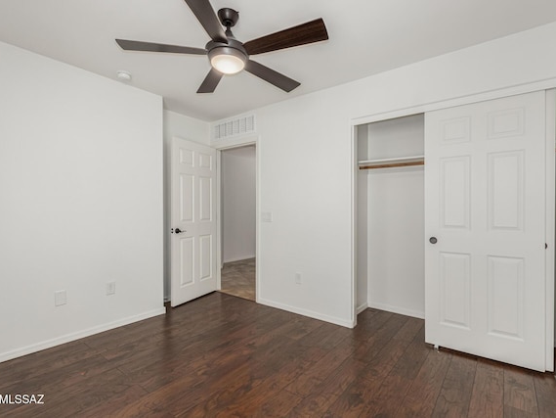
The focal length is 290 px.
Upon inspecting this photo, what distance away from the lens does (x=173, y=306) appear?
3614mm

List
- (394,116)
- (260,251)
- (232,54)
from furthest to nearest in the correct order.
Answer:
(260,251) > (394,116) > (232,54)

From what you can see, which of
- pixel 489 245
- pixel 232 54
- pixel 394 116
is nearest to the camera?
pixel 232 54

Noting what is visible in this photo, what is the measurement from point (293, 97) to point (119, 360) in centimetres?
317

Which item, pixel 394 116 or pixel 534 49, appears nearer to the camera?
pixel 534 49

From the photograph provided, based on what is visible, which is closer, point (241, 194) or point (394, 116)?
point (394, 116)

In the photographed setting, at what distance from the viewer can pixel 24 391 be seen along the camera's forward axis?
77.6 inches

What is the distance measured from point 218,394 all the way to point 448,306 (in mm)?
2025

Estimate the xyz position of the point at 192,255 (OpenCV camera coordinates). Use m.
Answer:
(-1.16, 0.63, 3.89)

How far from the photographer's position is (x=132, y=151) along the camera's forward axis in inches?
126

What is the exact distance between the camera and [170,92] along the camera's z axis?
3292 mm

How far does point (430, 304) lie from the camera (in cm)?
265

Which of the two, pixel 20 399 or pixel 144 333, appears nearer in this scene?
pixel 20 399

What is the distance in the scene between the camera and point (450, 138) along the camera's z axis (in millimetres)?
2520

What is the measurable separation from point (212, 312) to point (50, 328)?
1549 mm

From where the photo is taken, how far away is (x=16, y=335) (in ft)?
7.81

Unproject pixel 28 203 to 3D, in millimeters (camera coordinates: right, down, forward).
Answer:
(-2152, -51, 2460)

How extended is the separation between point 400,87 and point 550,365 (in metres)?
2.52

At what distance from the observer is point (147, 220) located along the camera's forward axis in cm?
333

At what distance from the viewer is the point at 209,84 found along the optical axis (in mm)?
2368

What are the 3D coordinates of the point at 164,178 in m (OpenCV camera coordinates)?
(-1.53, -0.41, 3.86)

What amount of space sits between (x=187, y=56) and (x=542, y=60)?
2.74 metres

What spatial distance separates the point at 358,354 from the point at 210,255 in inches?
97.1
